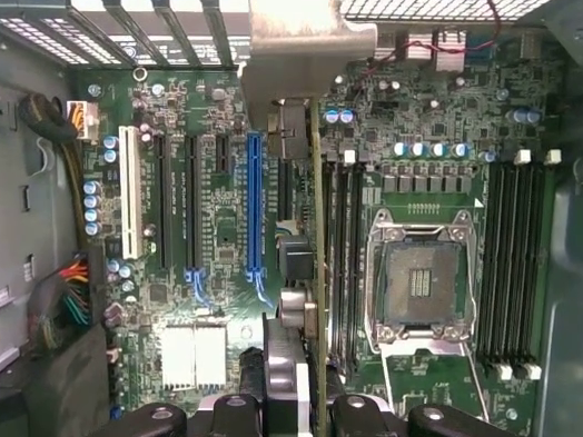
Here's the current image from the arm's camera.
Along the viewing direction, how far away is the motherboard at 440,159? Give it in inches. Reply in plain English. The range from the camera to the motherboard at 440,159 is 11.6 in.
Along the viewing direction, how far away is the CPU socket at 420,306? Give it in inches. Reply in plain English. The range from the camera to the CPU socket at 420,306 is 12.0 in.
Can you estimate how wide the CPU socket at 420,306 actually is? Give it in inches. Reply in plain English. The real-world width of the CPU socket at 420,306 is close to 2.9 in.
